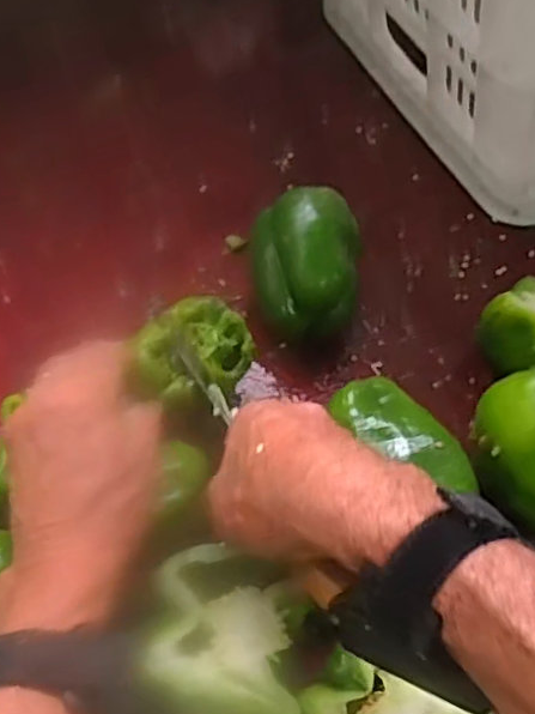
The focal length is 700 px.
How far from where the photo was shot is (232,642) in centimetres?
33.4

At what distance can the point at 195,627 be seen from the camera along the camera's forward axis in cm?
33.7

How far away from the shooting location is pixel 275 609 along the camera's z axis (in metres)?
0.350

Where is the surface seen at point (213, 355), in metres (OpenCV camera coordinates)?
(-0.035, 0.003, 0.437)

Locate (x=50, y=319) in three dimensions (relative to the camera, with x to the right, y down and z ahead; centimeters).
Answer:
(-16.0, -2.3, 52.0)

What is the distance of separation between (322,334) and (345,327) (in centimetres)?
2.2

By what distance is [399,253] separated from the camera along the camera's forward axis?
581mm

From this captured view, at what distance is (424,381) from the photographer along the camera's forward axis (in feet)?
1.651

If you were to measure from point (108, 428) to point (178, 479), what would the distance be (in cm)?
6.8

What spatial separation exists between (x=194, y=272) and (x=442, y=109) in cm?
23.2

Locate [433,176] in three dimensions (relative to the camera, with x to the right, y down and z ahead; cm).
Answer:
(12.7, -13.1, 63.7)

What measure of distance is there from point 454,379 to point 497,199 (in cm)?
16.9

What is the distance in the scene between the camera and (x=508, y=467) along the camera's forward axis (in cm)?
40.2

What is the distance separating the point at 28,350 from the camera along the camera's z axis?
505 mm

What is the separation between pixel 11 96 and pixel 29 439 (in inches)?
17.80

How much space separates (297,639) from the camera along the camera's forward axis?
1.112 feet

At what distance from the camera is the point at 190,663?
32.1 cm
